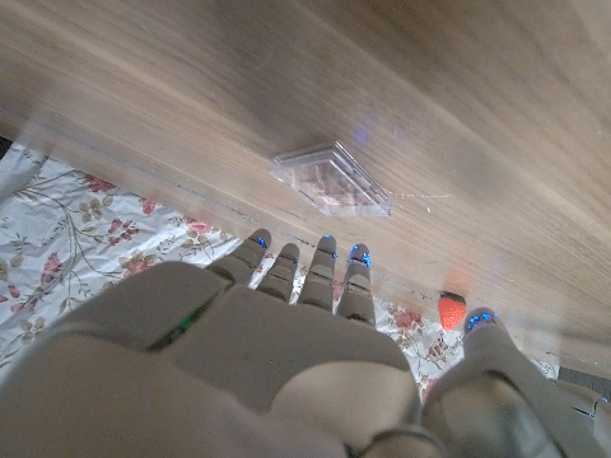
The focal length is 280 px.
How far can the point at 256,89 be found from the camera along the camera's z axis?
16.2cm

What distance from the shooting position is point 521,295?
29.5 cm

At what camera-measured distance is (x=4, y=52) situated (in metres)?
0.25

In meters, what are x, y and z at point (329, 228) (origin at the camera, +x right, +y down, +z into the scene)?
(0.030, 0.000, 0.341)

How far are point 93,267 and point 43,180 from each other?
191 millimetres

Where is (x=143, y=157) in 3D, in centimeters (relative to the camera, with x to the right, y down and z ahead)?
(-19.2, -7.9, 37.3)

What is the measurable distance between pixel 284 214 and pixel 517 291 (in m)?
0.28

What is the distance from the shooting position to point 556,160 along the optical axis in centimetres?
11.5

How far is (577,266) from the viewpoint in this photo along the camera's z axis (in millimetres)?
187

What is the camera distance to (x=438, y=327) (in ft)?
2.65

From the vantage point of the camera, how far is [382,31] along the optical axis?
101mm

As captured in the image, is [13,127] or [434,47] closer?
[434,47]

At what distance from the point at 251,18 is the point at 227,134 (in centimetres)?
11.1

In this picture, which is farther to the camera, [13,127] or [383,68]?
[13,127]

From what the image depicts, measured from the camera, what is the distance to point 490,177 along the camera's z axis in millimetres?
144

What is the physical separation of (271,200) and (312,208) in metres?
0.05

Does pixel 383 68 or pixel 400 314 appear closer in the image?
pixel 383 68
